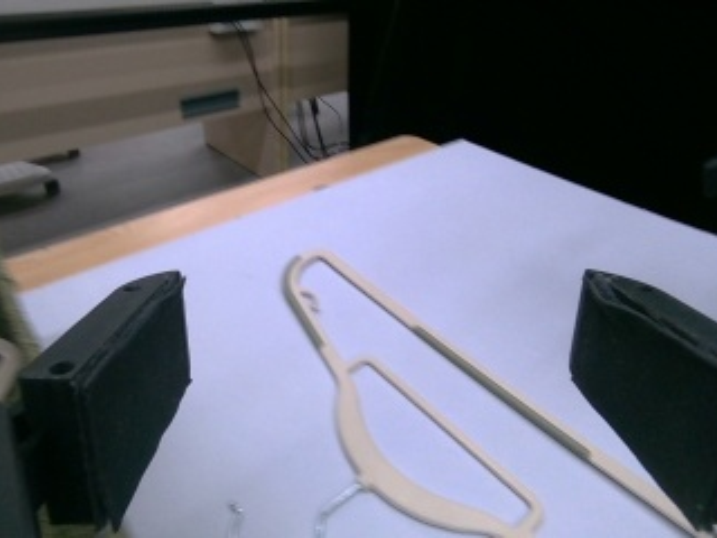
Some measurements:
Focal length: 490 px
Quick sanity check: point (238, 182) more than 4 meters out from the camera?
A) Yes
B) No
B)
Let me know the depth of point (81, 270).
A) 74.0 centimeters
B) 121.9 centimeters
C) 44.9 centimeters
C)
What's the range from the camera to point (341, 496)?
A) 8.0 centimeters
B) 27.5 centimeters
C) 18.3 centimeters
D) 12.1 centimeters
B)
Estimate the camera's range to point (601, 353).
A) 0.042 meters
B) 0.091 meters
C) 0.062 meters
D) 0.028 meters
B)
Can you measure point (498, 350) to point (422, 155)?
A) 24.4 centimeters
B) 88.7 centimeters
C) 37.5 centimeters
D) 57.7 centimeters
C)
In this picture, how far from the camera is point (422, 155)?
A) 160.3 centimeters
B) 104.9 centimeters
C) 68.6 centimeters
C)
